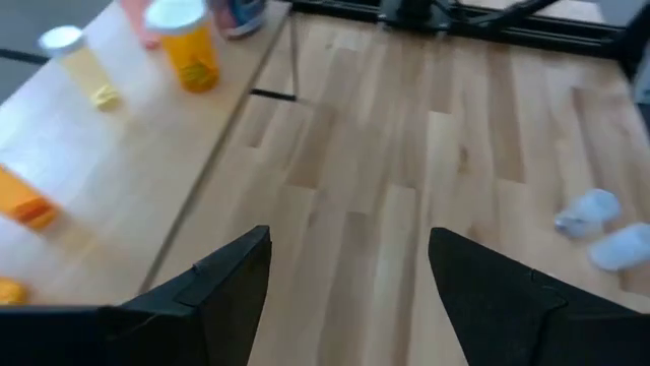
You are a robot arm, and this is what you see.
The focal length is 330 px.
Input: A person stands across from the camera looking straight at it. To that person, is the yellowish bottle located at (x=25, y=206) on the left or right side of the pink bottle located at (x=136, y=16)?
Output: right
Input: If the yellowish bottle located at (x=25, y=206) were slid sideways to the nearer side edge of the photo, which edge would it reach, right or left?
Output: left
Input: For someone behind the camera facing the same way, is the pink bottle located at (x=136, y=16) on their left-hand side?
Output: yes
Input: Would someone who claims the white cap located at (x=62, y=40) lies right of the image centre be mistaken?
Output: yes
